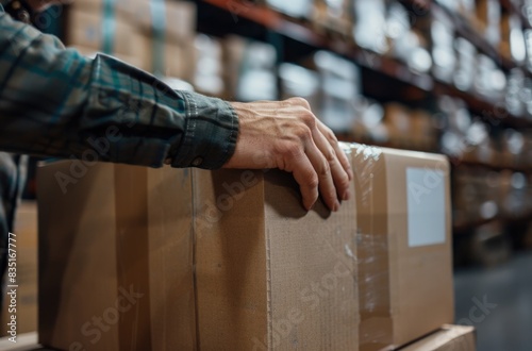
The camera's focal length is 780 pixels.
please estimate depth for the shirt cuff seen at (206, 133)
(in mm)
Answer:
1010
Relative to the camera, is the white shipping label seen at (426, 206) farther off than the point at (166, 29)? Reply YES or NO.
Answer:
NO
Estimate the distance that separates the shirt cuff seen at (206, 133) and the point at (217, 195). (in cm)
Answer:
10.7
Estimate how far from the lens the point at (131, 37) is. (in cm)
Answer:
187.0
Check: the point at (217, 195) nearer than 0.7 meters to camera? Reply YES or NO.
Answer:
NO
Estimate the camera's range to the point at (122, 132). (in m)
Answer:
0.984
